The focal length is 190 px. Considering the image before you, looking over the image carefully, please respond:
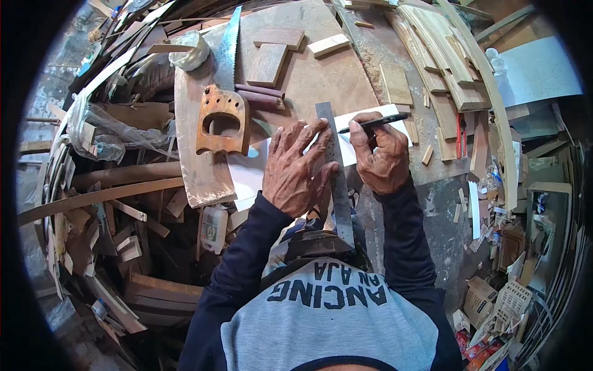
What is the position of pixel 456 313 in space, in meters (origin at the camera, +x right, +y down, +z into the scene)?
(1.512, 1.234, 1.162)

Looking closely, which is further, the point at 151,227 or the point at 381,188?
the point at 151,227

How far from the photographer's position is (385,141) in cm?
20.1

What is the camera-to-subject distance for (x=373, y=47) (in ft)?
1.179

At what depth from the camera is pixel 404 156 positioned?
0.687 ft

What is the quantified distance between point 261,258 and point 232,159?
6.58 inches

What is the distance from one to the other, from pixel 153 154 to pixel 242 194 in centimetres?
118.9

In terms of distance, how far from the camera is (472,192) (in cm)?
116.7

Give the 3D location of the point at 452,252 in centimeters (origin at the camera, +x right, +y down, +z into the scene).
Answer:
(129.1, 53.8, 126.0)

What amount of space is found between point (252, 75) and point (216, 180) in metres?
0.202

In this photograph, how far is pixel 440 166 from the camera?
0.386 meters

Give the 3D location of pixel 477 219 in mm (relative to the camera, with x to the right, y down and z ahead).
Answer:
(1557, 250, 1196)

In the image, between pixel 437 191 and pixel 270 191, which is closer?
pixel 270 191

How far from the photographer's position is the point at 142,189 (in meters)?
0.781

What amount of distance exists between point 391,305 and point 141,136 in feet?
3.935

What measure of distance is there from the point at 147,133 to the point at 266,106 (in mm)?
934

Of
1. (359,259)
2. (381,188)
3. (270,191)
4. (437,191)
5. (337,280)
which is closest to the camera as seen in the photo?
(381,188)

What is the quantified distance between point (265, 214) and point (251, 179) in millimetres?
80

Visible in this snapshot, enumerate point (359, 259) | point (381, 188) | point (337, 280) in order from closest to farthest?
point (381, 188), point (337, 280), point (359, 259)

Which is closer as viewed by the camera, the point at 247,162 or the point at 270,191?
the point at 270,191

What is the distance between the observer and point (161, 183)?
933mm

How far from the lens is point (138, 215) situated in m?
0.559

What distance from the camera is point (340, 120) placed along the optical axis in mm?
291
